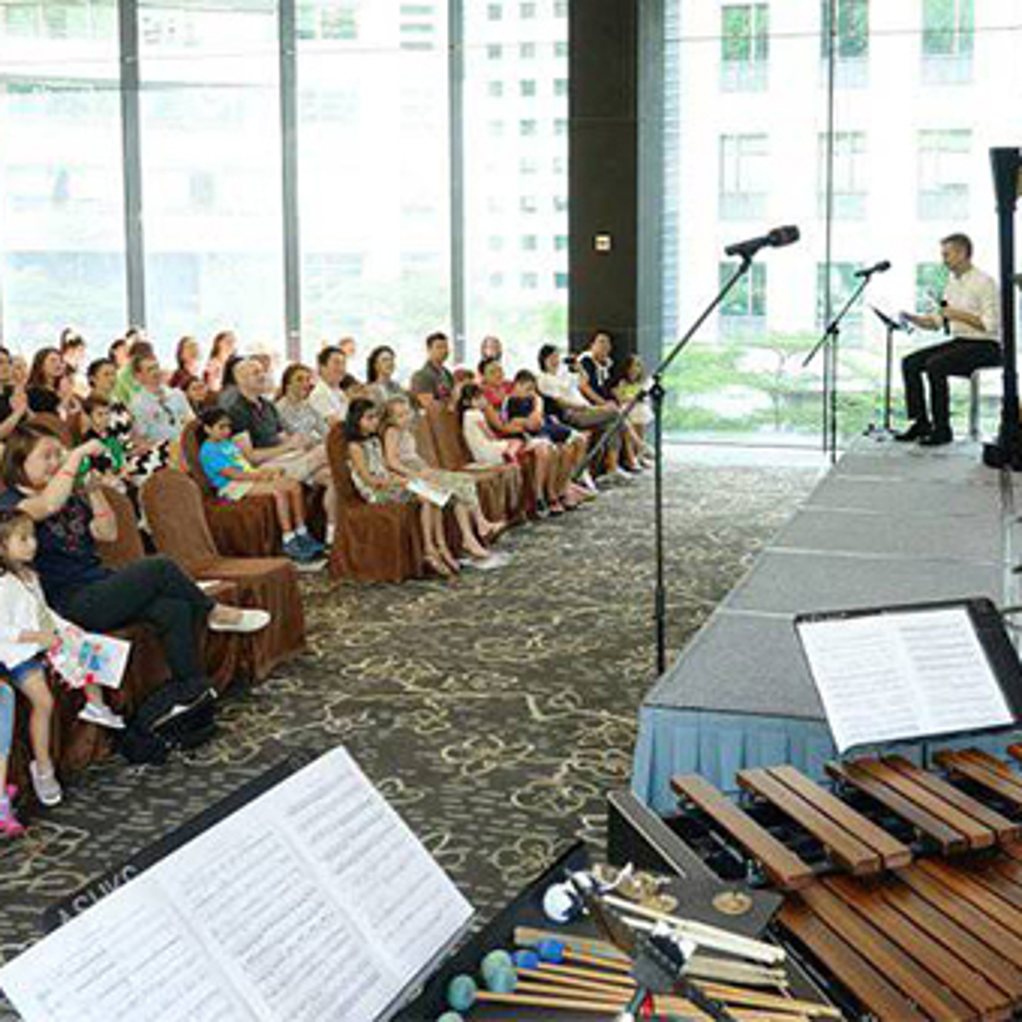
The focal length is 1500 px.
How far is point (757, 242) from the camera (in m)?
5.57
